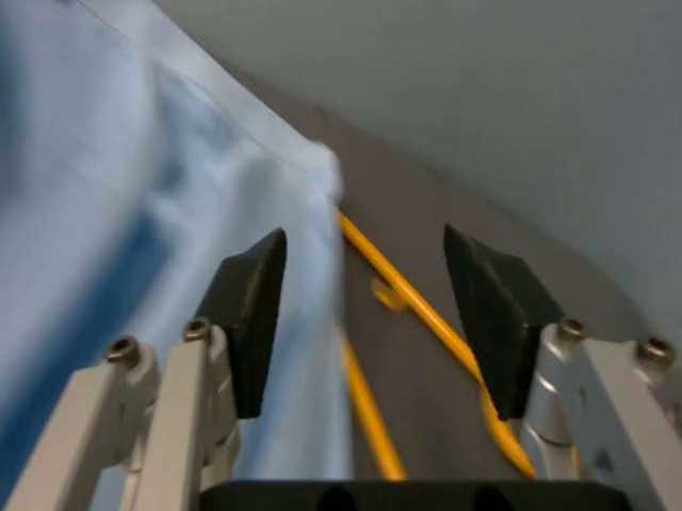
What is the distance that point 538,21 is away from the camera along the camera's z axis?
336 millimetres

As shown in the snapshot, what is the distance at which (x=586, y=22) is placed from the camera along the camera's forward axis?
12.55 inches

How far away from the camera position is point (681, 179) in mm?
331

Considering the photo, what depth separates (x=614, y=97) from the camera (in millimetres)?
331

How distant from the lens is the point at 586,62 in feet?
1.086

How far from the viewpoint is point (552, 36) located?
335mm

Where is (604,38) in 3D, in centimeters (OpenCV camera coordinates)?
(24.8, -15.3, 31.7)

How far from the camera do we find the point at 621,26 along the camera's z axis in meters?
0.308

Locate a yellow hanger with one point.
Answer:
[421, 314]

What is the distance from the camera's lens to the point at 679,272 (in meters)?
0.360

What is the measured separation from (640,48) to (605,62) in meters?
0.025

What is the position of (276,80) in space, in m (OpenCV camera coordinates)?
(-0.095, -0.206, 0.532)

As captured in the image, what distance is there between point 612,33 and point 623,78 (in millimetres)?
34

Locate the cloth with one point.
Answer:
(139, 213)
